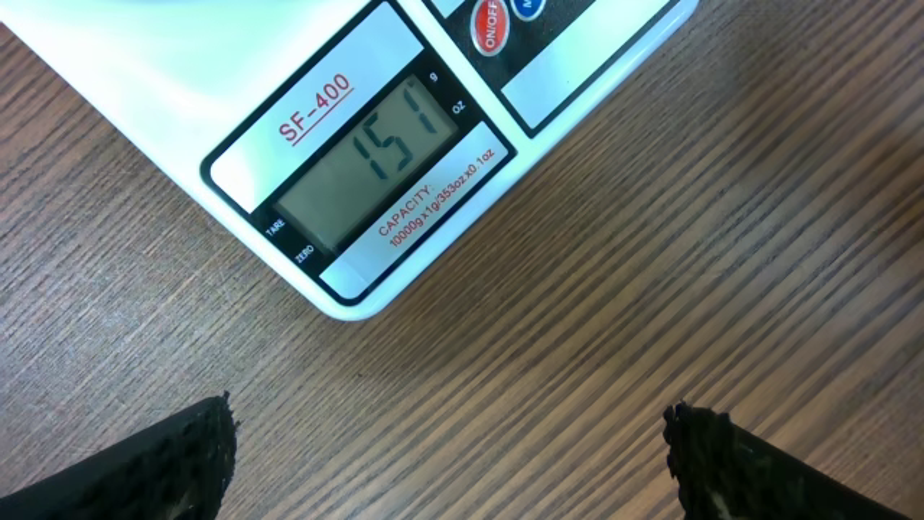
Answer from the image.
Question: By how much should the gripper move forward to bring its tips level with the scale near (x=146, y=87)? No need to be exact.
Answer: 5 centimetres

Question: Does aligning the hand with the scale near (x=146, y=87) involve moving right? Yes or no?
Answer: no

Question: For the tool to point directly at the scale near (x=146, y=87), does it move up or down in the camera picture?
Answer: up

